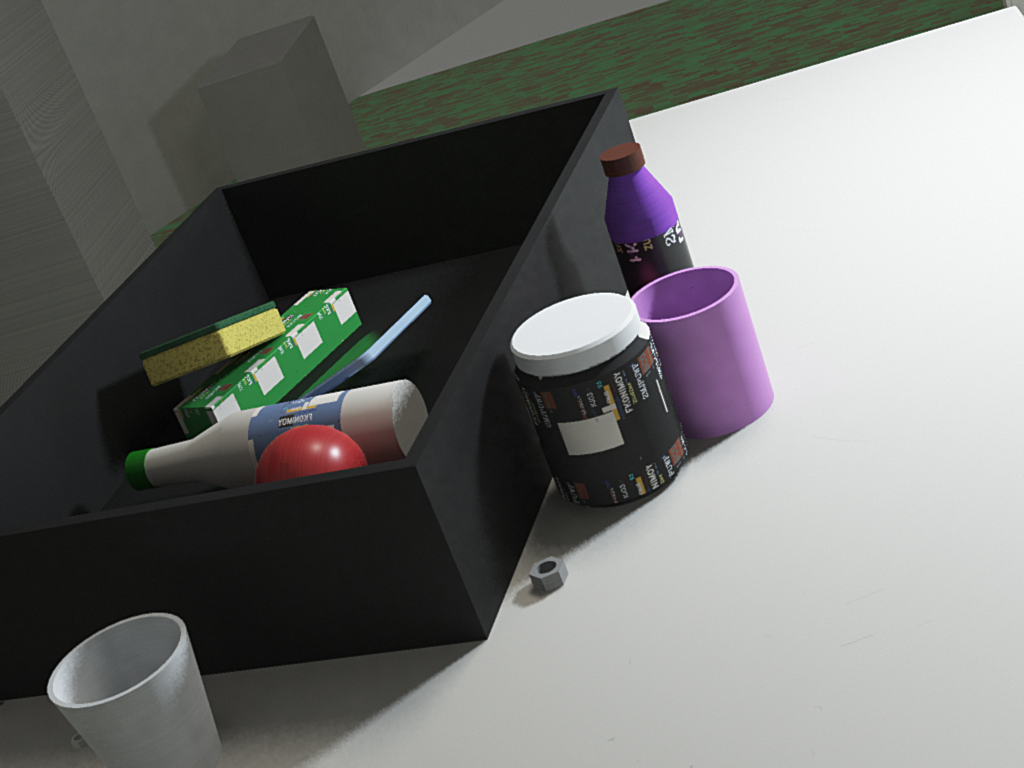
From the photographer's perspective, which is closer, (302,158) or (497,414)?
(497,414)

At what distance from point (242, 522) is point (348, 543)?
0.064 metres

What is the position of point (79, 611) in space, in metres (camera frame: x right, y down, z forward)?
(-0.266, 0.140, 1.010)

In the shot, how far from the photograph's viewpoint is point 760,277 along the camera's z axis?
1256mm

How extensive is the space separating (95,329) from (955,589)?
0.742m

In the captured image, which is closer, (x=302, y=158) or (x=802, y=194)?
(x=802, y=194)

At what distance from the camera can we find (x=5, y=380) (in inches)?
114.89

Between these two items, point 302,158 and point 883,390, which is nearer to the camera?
point 883,390

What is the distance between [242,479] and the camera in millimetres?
1180

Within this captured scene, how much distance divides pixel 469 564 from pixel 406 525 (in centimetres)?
4.8

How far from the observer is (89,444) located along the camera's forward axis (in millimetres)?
1275

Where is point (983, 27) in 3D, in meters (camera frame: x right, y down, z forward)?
(0.457, -0.346, 1.595)

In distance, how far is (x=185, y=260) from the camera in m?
1.450

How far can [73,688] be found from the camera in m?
0.917

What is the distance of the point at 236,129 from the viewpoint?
435.5 cm

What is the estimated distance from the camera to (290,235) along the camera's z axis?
153.5 centimetres

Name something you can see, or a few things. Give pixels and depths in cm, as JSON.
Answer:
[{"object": "box", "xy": [272, 361], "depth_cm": 134.2}, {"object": "jar", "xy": [598, 400], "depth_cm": 98.7}]

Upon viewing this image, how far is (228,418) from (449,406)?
29.5 cm
